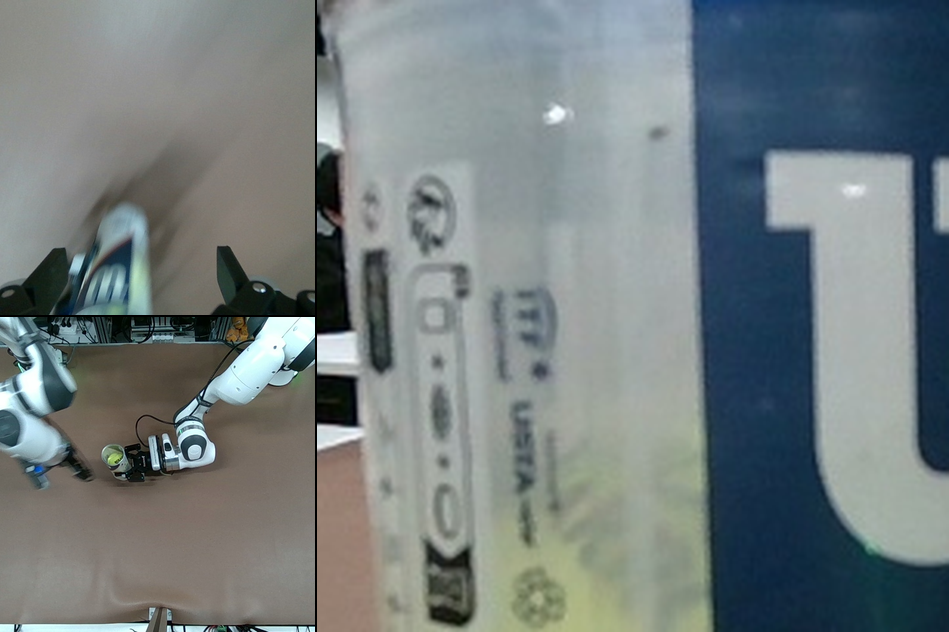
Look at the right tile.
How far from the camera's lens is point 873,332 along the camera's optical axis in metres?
0.086

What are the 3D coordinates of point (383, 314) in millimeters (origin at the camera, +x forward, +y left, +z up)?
(98, 19, 0)

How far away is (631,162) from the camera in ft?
0.283

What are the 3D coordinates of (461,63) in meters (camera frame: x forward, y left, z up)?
(0.091, 0.012, 0.017)

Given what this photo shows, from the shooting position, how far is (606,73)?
8.6 centimetres

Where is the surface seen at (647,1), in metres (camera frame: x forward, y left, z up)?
(0.085, -0.001, 0.021)

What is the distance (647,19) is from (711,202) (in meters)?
0.013

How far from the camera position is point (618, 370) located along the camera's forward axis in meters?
0.087

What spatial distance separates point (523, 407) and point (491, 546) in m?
0.011

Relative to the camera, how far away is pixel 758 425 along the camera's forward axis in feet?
0.282

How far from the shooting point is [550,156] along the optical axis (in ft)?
0.289

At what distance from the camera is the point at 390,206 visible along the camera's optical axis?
0.096 meters

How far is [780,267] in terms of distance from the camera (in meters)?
0.085

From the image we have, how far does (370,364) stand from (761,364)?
1.30 inches

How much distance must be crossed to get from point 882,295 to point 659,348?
0.64 inches

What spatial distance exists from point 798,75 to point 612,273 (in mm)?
19

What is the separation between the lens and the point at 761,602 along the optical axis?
0.087 meters

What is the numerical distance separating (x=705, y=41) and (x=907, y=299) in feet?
0.074
